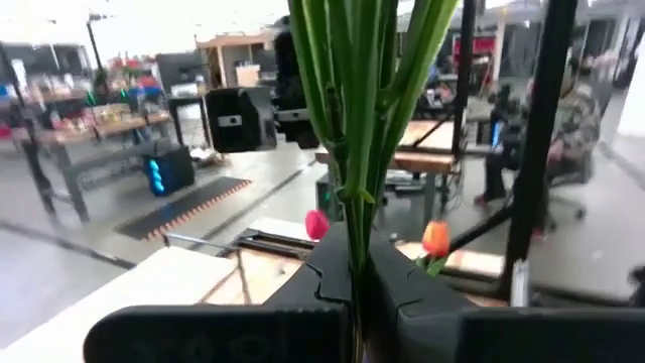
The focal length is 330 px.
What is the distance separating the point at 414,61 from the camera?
0.222ft

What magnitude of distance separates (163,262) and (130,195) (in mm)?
3549

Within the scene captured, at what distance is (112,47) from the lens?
3.690 meters

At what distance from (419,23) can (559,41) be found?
0.592 metres

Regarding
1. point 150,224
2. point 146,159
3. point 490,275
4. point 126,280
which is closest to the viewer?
point 126,280

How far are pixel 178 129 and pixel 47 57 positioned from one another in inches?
58.07

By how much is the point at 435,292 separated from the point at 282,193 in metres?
3.598

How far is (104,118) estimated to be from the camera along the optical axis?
3.286 m

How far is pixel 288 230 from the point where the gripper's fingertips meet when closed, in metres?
0.977

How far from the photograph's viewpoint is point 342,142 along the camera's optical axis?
0.074m

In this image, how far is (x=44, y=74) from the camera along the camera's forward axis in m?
3.498

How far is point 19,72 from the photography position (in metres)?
3.363

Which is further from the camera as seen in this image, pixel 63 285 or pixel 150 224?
pixel 150 224

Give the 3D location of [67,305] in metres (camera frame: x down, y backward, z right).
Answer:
(0.768, -2.052, -1.639)

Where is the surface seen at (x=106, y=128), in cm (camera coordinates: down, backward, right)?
(-54.1, -314.9, -212.7)

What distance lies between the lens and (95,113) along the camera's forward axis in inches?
129.19

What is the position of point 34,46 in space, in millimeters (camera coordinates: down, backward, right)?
(-1443, -3402, -3052)

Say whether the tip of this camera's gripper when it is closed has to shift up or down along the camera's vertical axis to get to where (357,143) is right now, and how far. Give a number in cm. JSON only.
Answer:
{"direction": "up", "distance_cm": 2.8}

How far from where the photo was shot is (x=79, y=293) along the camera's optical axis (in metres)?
2.153

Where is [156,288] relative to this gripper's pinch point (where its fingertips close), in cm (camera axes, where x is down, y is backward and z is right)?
(17.3, -48.5, -31.8)

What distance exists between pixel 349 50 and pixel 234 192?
3.775 m

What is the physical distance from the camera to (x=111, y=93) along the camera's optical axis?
370.4 cm

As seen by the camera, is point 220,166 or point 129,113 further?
point 220,166

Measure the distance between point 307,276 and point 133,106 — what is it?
4.334 m

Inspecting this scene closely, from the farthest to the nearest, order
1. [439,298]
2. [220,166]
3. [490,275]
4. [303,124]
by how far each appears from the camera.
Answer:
[220,166] → [490,275] → [303,124] → [439,298]

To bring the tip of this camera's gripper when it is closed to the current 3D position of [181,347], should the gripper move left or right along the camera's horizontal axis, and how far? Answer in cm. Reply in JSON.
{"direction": "left", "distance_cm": 2.6}

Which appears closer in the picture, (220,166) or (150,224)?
(150,224)
